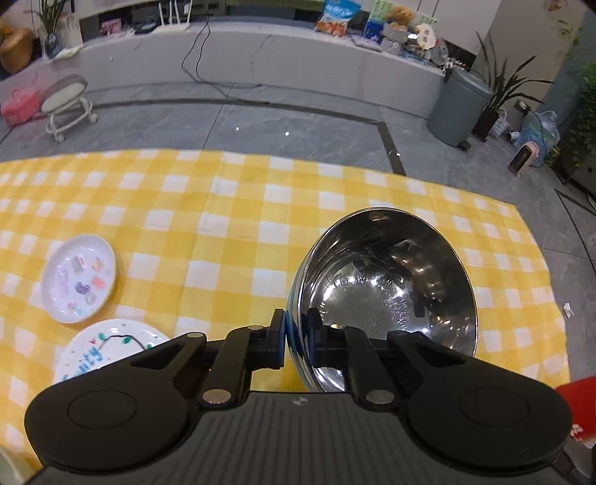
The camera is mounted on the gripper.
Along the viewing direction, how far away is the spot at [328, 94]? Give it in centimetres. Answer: Around 125.1 cm.
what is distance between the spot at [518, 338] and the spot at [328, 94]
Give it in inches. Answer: Around 53.0 in.
